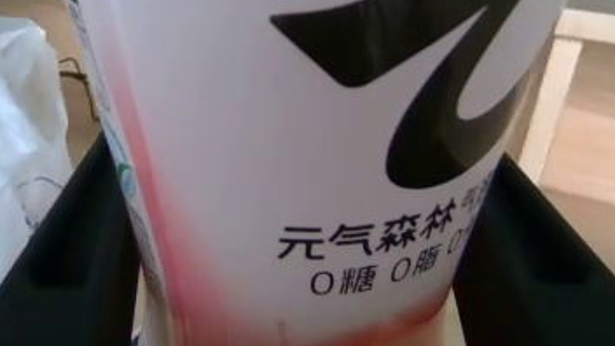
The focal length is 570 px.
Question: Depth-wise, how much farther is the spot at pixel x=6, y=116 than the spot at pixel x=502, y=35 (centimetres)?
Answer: 27.0 cm

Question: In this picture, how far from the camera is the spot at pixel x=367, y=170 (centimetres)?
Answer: 7.0 cm

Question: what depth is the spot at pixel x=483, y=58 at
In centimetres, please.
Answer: 6.6 cm

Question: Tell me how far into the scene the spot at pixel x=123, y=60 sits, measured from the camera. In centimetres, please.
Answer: 6.3 cm

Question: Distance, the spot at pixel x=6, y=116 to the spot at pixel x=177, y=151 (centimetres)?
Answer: 31.9 cm

